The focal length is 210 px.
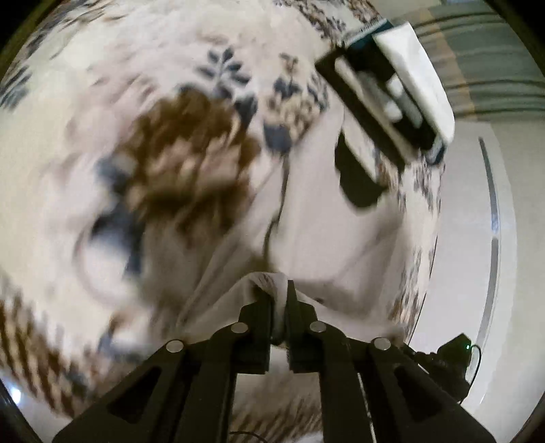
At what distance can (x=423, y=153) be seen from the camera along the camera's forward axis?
12.54 inches

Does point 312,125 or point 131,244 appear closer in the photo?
point 131,244

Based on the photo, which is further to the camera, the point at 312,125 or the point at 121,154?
the point at 312,125

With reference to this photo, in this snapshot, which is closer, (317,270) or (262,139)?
(262,139)

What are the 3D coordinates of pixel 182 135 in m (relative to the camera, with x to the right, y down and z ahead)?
(-0.082, -0.085, 0.165)

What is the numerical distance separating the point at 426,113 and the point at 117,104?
1.288 ft

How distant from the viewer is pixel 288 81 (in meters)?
0.240

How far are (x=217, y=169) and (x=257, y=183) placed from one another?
4.7 cm

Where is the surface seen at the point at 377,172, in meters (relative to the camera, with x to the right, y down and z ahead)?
(0.215, -0.116, 0.378)

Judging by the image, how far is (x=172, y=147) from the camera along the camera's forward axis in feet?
0.529

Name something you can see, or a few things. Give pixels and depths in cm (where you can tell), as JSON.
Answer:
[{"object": "pale cream garment", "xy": [327, 232], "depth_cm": 28.0}, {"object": "patterned blanket", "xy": [102, 143], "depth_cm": 12.0}, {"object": "pale floor", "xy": [477, 239]}]

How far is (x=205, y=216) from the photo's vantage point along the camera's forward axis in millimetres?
183

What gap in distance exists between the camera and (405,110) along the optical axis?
0.263m

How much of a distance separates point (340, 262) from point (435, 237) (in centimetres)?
69.9

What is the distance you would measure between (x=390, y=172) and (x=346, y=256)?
0.832 feet

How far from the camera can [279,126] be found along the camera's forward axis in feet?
0.764

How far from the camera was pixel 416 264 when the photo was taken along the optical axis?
53.6cm

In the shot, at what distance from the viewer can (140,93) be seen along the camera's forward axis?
13.4cm
